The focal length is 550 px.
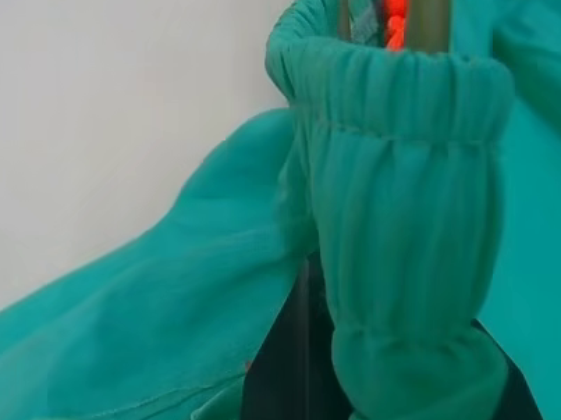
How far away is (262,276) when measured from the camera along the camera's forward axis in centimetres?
11.1

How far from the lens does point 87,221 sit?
22.5 centimetres

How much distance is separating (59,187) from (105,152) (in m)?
0.02

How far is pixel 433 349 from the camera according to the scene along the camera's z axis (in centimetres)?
5.7

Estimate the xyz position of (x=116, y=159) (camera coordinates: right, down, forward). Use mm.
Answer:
(-70, -22, 239)

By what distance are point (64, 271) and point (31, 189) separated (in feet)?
0.16

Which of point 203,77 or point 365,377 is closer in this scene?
point 365,377

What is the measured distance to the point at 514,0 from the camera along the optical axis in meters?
0.19

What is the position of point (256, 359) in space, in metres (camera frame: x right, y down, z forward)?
(-0.003, 0.018, 0.065)

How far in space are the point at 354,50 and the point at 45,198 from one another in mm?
211

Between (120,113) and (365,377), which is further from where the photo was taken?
(120,113)

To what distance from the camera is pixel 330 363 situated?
0.202 feet

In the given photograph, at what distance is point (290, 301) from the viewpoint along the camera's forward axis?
0.226ft

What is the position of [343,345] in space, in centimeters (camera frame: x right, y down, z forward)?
(0.7, 1.5, 6.1)

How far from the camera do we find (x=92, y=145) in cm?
24.7

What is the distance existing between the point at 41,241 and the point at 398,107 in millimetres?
204

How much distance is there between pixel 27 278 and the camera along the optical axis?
218 millimetres

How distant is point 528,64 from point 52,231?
0.619ft

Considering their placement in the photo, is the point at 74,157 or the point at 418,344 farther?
the point at 74,157

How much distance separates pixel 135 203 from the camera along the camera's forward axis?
22.3 centimetres

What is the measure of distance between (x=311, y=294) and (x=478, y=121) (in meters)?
0.03
